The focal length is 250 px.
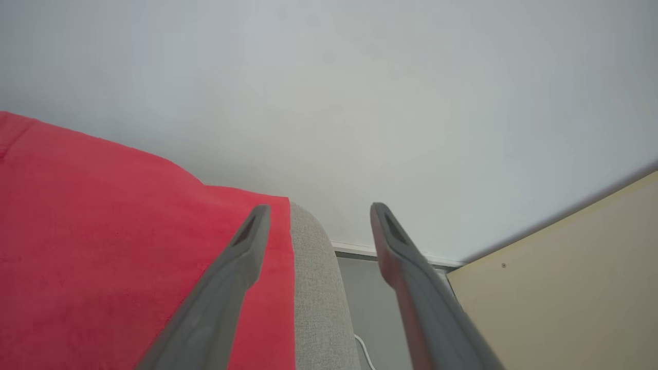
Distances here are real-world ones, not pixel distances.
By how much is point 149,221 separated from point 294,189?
12.92 inches

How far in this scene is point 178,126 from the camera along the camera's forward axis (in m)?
0.349

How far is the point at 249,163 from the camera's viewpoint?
0.418m

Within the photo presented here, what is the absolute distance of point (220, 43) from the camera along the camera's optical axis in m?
0.282

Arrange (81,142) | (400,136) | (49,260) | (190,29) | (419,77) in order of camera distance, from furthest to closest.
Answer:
1. (400,136)
2. (419,77)
3. (190,29)
4. (81,142)
5. (49,260)

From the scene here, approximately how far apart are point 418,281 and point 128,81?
387 mm

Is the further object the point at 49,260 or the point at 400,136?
the point at 400,136

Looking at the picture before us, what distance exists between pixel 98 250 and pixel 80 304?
3.0cm

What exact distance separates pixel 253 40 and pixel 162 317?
0.291m

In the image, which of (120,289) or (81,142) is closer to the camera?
(120,289)

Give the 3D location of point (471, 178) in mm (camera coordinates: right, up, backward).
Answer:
(296, 52, -527)

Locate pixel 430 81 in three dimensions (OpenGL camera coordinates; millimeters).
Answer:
(141, 171, -353)

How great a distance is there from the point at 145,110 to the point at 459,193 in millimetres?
590

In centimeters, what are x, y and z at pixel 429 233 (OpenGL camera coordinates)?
(27.0, -8.2, -68.6)

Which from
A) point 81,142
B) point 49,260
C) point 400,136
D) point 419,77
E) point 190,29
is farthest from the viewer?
point 400,136

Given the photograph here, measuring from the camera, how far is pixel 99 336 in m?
0.118

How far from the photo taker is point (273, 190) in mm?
476

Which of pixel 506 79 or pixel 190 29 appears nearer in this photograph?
pixel 190 29

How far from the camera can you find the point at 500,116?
41.2 cm

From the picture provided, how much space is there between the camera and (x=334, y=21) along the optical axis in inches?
11.18

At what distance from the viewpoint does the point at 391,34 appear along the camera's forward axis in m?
0.301

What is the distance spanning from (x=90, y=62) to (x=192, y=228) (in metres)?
0.265

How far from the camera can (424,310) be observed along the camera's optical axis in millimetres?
65
